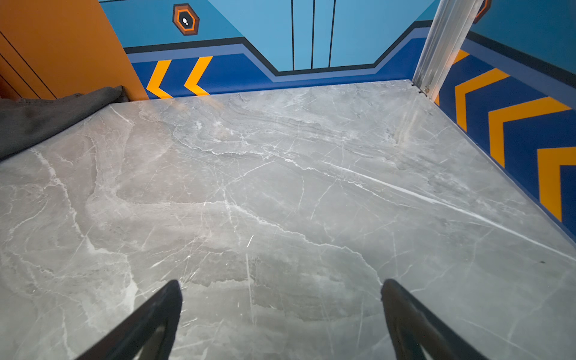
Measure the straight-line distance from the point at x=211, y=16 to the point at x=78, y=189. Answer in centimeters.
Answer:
32 cm
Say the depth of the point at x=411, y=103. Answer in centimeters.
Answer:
Approximately 33 cm.
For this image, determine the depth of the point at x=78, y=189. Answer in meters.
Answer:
The point at x=78, y=189 sits about 0.25 m away.
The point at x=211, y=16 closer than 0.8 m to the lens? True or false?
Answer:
True
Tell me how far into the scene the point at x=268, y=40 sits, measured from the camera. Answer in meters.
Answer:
Looks like 0.38 m.
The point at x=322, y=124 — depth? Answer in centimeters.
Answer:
Roughly 31 cm.
